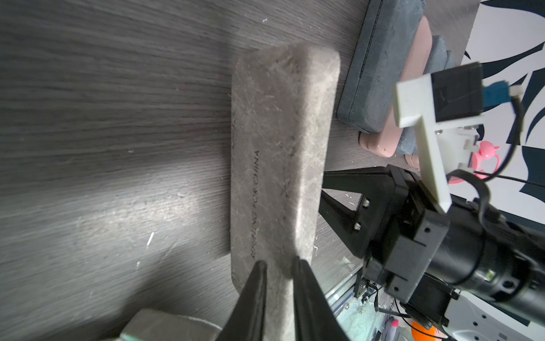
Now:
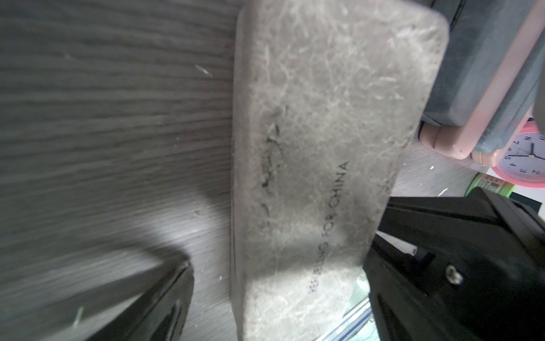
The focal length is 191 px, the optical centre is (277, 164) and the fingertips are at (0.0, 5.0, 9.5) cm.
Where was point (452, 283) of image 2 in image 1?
[363, 204]
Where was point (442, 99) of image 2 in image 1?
[360, 114]
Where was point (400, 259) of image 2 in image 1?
[349, 213]
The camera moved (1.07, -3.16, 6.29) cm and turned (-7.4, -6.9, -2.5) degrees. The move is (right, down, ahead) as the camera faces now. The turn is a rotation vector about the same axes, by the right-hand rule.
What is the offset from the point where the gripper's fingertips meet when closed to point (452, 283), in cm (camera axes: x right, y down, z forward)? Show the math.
In image 1: (363, 204)
Lens distortion: small
Without the rotation = (363, 204) rotated by (7.4, 6.9, 2.5) degrees = (389, 185)
Shift in y = 185 - 283 = -98 px
Pixels from centre = 185 - 164 = 21 px
Depth = (focal length * move down - pixels from centre * move ahead) / shift = (191 * (-3.16) - 21 * 6.29) / (-98) = (-603.56 - 132.09) / (-98) = -735.65 / (-98) = 7.5 cm
Right of the camera ≈ 6.9 cm
Down from the camera ≈ 4.4 cm
Offset = (right, down, depth) - fingertips = (6.9, 4.4, 7.5) - (0.0, 5.0, 9.5) = (6.9, -0.6, -2.0) cm
Would closing now pinch that exact spot? no
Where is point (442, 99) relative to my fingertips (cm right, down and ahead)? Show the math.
In image 1: (360, 114)
Lens distortion: small
Without the rotation = (360, 114) rotated by (7.4, 6.9, 2.5) degrees = (397, 87)
Shift in x = 397 - 442 = -45 px
Pixels from centre = 397 - 277 = 120 px
Depth = (focal length * move right - pixels from centre * move ahead) / shift = (191 * 1.07 - 120 * 6.29) / (-45) = (204.37 - 754.8) / (-45) = -550.43 / (-45) = 12.2 cm
Right of the camera ≈ 10.6 cm
Down from the camera ≈ -3.9 cm
Offset = (right, down, depth) - fingertips = (10.6, -3.9, 12.2) - (0.0, 5.0, 9.5) = (10.6, -8.9, 2.7) cm
Would closing now pinch that exact spot? no
